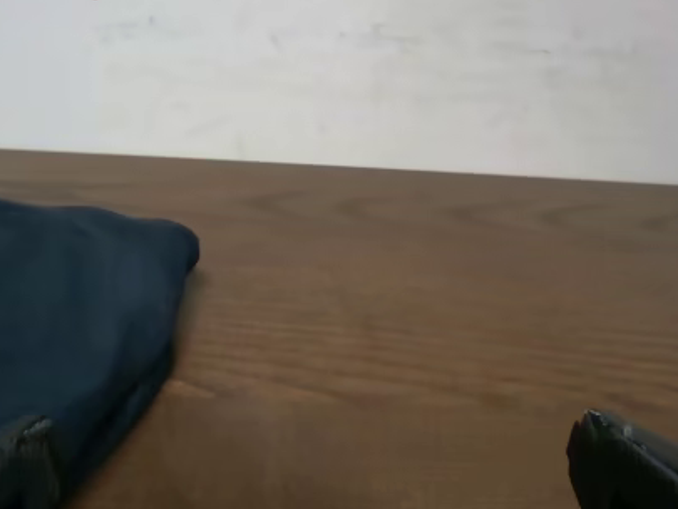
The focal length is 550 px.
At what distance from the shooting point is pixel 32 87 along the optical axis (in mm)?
556

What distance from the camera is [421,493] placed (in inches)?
10.83

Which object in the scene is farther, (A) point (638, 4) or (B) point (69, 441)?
(A) point (638, 4)

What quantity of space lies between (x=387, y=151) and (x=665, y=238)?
0.288 m

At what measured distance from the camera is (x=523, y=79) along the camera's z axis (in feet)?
1.872

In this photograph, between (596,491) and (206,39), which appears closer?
(596,491)

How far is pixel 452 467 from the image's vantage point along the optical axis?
0.289 metres

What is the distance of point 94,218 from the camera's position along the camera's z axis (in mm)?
319

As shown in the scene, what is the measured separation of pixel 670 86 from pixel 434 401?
0.468m

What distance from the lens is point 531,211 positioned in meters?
0.553

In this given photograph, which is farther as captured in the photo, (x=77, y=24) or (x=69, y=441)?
(x=77, y=24)

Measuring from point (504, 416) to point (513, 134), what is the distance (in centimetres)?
37.0

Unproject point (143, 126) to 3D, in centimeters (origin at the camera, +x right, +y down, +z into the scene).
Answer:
(-21.3, -13.9, 58.1)

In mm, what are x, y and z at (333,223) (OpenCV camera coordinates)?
(-5, -29, 499)

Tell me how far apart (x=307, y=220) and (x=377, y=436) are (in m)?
0.244

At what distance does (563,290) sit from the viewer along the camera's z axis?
1.447 feet

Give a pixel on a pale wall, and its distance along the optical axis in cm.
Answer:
[447,47], 55.2 cm

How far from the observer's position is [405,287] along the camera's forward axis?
0.426 meters
